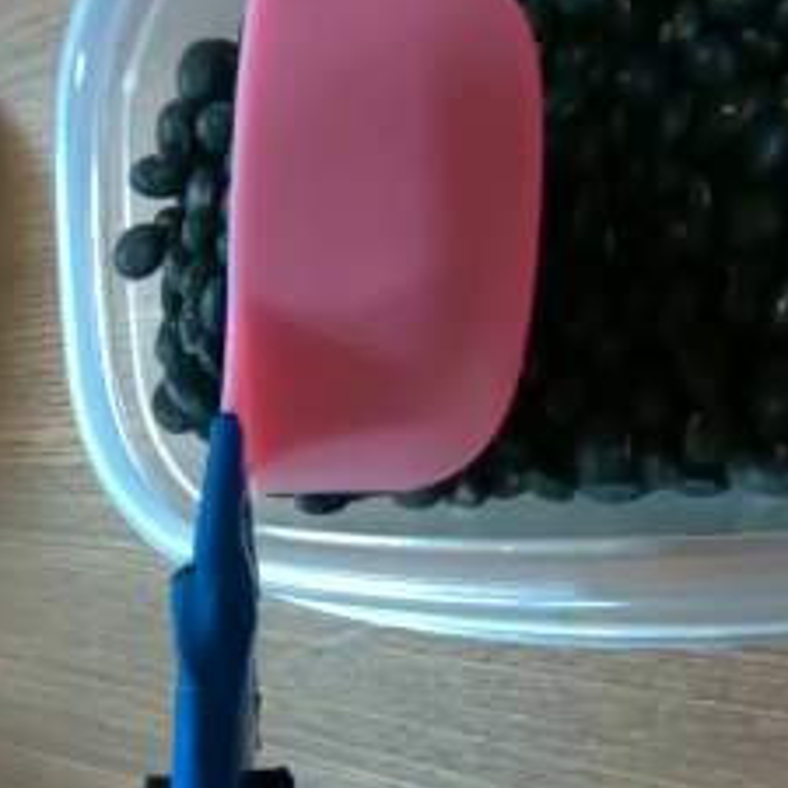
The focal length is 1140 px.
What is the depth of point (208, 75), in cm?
18.4
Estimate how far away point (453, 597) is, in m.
0.153
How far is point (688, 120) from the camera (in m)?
0.173
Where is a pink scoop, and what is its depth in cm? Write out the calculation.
Position in the image: (390, 71)
Endpoints: (234, 209), (538, 226)
Apparent span = √((538 − 234)² + (226 − 209)²) = 304 px
Actual span ≈ 3.8 cm
Depth = focal length × actual span ÷ apparent span = 1140 × 3.8 ÷ 304 = 14.2 cm
